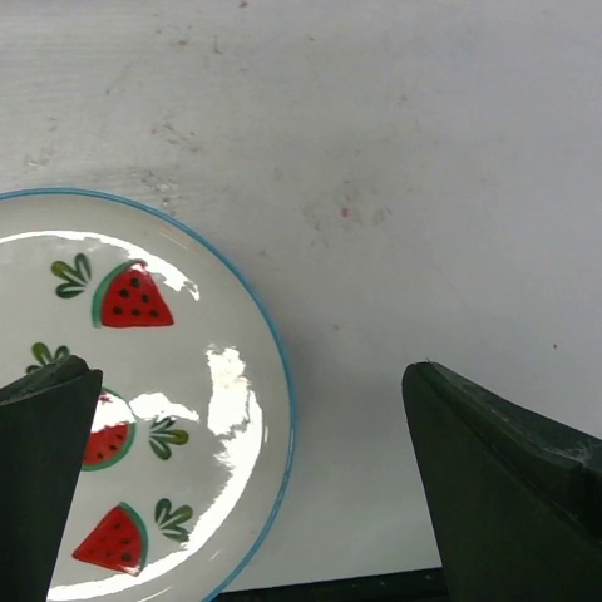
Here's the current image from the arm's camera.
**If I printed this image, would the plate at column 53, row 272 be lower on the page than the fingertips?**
no

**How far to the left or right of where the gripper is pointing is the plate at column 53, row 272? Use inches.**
left: 3.5

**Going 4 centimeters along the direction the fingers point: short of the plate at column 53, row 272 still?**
yes

